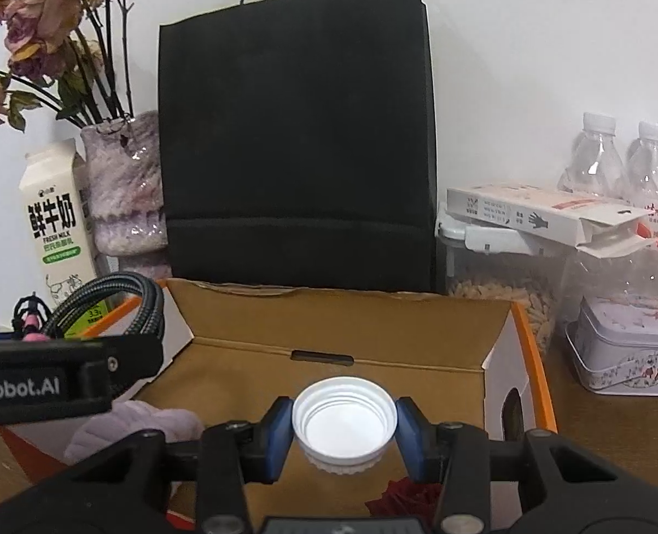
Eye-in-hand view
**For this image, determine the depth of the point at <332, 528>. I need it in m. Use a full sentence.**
Measured from the camera, the point at <332, 528> is 0.052 m away.

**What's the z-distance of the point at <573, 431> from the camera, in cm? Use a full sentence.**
In camera coordinates, the point at <573, 431> has a depth of 23.9 cm.

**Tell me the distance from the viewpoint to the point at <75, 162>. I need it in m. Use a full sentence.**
Seen from the camera, the point at <75, 162> lies at a depth of 0.384 m.

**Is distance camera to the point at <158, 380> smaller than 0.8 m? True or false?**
True

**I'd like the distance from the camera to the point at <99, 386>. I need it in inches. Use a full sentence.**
From the viewpoint of this photo, the point at <99, 386> is 3.8 in away.

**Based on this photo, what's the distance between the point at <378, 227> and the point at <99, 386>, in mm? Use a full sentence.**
The distance separating the point at <378, 227> and the point at <99, 386> is roughly 246 mm.

